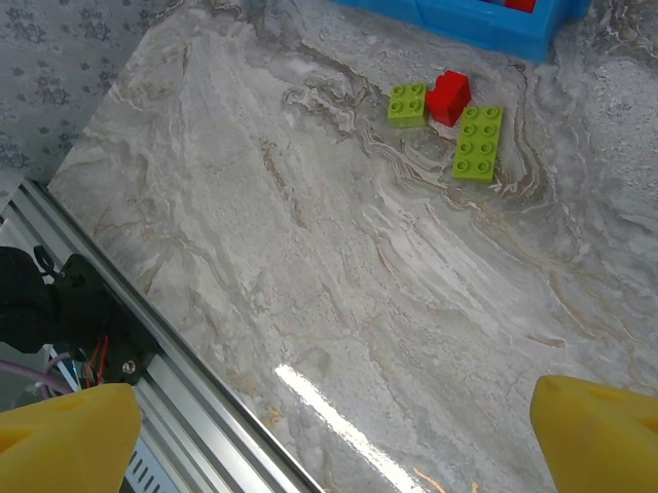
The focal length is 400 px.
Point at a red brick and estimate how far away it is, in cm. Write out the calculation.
Pixel: (449, 96)
Edge pixels: (434, 119), (463, 74)
Size in pixels = √((463 - 434)² + (119 - 74)²) = 54 px
Actual size ≈ 4.2 cm
Distance = focal length · actual size / size in pixels = 400 · 4.2 / 54 = 31.1 cm
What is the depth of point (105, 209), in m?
0.52
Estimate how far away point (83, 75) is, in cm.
61.0
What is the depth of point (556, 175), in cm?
30.5
